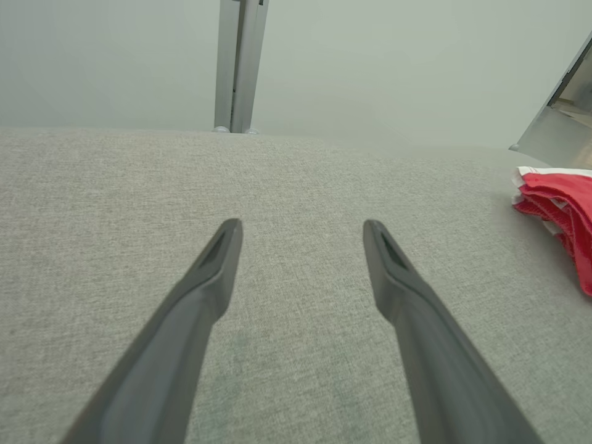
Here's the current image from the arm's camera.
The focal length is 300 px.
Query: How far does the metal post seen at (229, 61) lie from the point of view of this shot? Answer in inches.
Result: 21.0 inches
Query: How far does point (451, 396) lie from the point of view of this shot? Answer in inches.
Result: 2.3 inches
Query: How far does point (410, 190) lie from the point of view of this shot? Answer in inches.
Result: 11.5 inches
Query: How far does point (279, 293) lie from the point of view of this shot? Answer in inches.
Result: 6.6 inches
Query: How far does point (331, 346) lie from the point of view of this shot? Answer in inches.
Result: 5.9 inches
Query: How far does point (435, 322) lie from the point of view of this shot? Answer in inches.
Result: 2.8 inches
